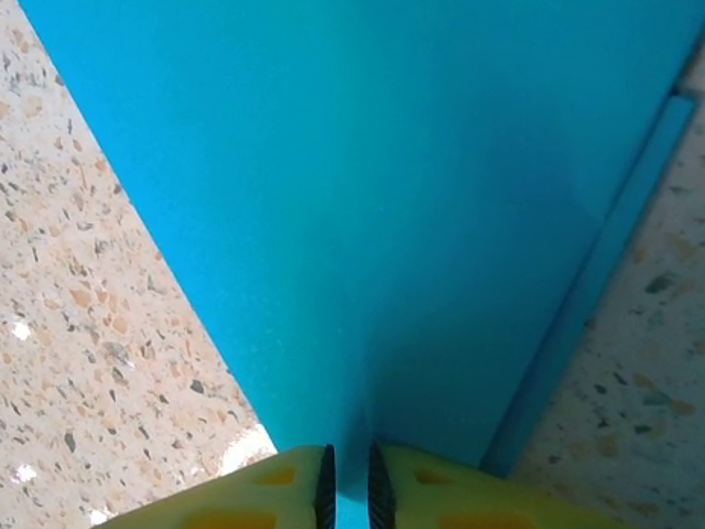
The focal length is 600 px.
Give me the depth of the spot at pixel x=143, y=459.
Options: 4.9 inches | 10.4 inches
4.9 inches
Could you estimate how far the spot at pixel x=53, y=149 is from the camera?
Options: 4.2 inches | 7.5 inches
4.2 inches
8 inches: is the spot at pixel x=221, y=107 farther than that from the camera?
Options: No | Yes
No
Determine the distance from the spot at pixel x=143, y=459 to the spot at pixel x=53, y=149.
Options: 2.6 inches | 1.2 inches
2.6 inches
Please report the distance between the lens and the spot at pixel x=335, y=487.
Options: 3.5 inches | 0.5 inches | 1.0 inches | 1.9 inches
3.5 inches
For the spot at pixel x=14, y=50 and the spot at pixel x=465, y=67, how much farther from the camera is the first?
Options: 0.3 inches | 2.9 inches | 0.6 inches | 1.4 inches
1.4 inches
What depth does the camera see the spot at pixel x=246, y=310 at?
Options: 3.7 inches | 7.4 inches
3.7 inches
